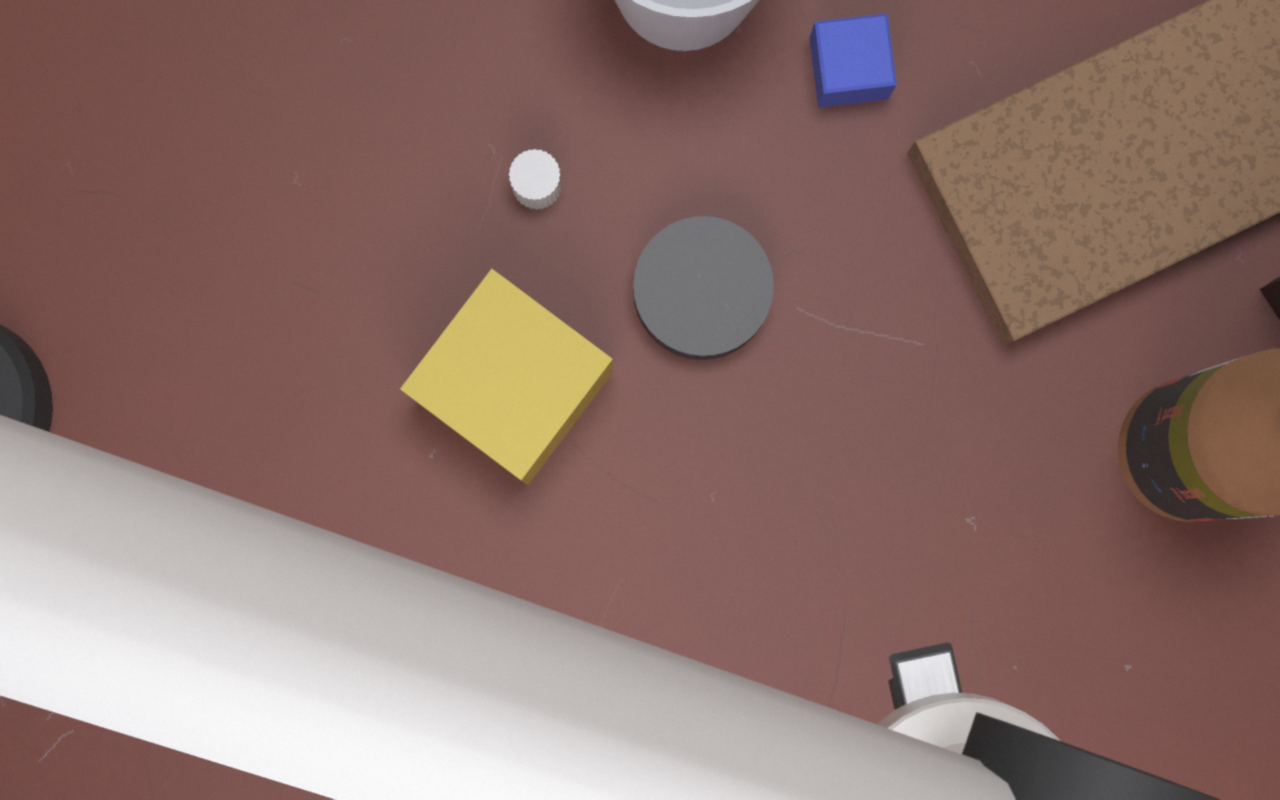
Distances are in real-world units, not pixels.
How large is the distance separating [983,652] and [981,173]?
0.197 metres

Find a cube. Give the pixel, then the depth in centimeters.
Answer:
(852,60), 88.9 centimeters

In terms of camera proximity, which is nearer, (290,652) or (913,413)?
(290,652)

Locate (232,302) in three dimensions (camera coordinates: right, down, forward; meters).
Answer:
(-0.170, -0.041, 0.910)

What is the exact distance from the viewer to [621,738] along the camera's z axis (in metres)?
0.399

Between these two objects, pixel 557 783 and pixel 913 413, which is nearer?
pixel 557 783

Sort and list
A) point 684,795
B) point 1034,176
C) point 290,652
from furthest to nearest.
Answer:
point 1034,176
point 684,795
point 290,652

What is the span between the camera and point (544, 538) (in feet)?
2.966

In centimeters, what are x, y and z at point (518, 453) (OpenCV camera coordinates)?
(-4.7, 2.1, 84.7)

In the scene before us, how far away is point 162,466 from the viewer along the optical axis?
2.970 feet

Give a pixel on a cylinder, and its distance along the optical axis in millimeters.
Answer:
(702, 288), 891 millimeters

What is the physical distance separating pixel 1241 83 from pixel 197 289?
1.442 ft

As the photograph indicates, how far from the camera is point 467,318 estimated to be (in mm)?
851

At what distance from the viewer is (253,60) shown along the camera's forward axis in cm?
91.8

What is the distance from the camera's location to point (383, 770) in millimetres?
388

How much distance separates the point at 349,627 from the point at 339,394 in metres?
0.532

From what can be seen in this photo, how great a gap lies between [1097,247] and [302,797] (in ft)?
1.297

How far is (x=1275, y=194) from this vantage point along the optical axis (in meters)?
0.888

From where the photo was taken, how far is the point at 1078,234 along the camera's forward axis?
2.909ft
